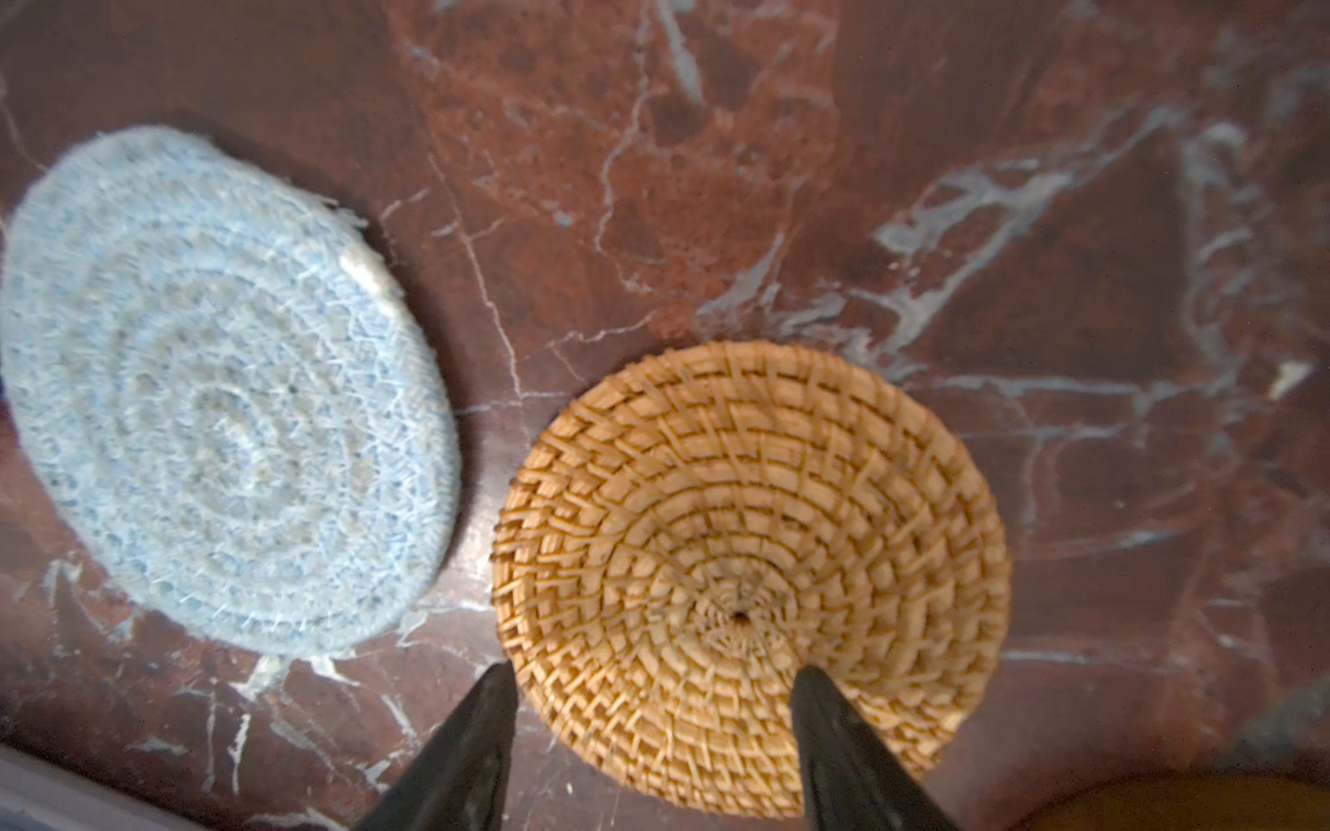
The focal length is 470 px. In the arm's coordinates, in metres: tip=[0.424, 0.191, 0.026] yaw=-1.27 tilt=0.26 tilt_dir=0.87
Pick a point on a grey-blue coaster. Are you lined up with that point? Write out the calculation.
Grey-blue coaster: at (224, 385)
Where the gripper would land: (648, 650)
Gap right in the picture: about -0.089 m
Gap up in the picture: about 0.055 m
Picture right, in the arm's axes = (cos(yaw), sin(yaw)) = (cos(-1.27), sin(-1.27)) = (0.296, -0.955)
Picture up, in the arm's axes = (-sin(yaw), cos(yaw)) = (0.955, 0.296)
Move = gap right * picture right + gap up * picture up = -0.089 * (0.296, -0.955) + 0.055 * (0.955, 0.296) = (0.026, 0.101) m
Target = tip + move = (0.424, 0.191) + (0.026, 0.101) = (0.450, 0.292) m
Length of the move = sqrt(0.026^2 + 0.101^2) = 0.104 m
Lined up (within 0.02 m)? 0.104 >= 0.02, so no
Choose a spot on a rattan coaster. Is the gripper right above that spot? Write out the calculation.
Rattan coaster: at (750, 521)
Where the gripper would land: (648, 650)
Gap right in the picture: about 0.021 m
Gap up in the picture: about 0.030 m
Picture right, in the arm's axes = (cos(yaw), sin(yaw)) = (cos(-1.27), sin(-1.27)) = (0.296, -0.955)
Picture up, in the arm's axes = (-sin(yaw), cos(yaw)) = (0.955, 0.296)
Move = gap right * picture right + gap up * picture up = 0.021 * (0.296, -0.955) + 0.030 * (0.955, 0.296) = (0.035, -0.011) m
Target = tip + move = (0.424, 0.191) + (0.035, -0.011) = (0.459, 0.180) m
Length of the move = sqrt(0.035^2 + (-0.011)^2) = 0.037 m
Lined up (within 0.02 m)? 0.037 >= 0.02, so no
